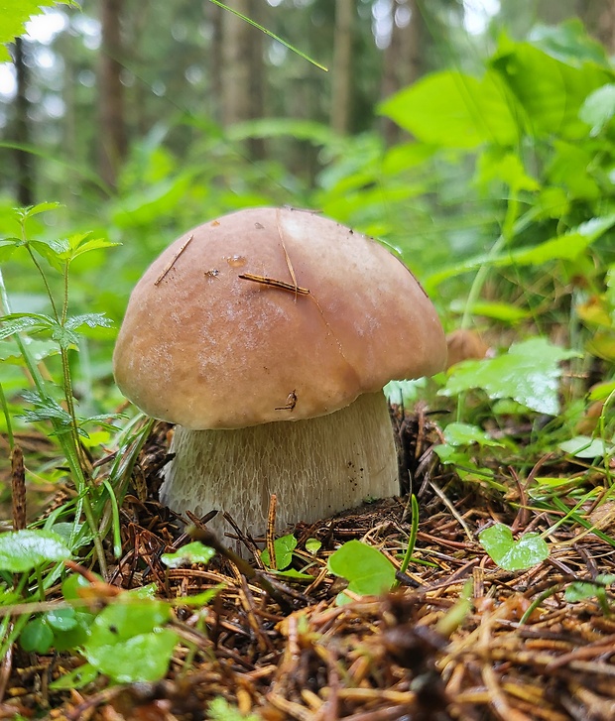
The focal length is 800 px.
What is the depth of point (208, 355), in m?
0.234
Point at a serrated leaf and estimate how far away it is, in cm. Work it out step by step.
Position in the image: (516, 375)
Edges: (447, 380), (577, 354)
Size in pixels = sqrt((577 - 447)^2 + (380 - 354)^2) = 133 px
Real size: about 4.7 cm
Depth = focal length * real size / size in pixels = 800 * 4.7 / 133 = 28.3 cm
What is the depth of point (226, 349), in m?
0.234
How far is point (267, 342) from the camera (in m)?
0.233
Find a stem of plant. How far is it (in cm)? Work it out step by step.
Position in the image: (412, 536)
Edges: (396, 587), (414, 494)
Size in pixels = sqrt((414 - 396)^2 + (587 - 494)^2) = 95 px
Real size: about 2.6 cm
Depth = focal length * real size / size in pixels = 800 * 2.6 / 95 = 21.9 cm
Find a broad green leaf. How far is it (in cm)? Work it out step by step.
Position in the image: (454, 110)
Edges: (381, 104), (513, 116)
Size in pixels = sqrt((513 - 381)^2 + (116 - 104)^2) = 133 px
Real size: about 7.3 cm
Depth = focal length * real size / size in pixels = 800 * 7.3 / 133 = 43.9 cm
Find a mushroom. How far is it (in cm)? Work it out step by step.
Position in the image: (274, 365)
Edges: (250, 532), (301, 210)
Size in pixels = sqrt((301 - 250)^2 + (532 - 210)^2) = 326 px
Real size: about 10.0 cm
Depth = focal length * real size / size in pixels = 800 * 10.0 / 326 = 24.5 cm
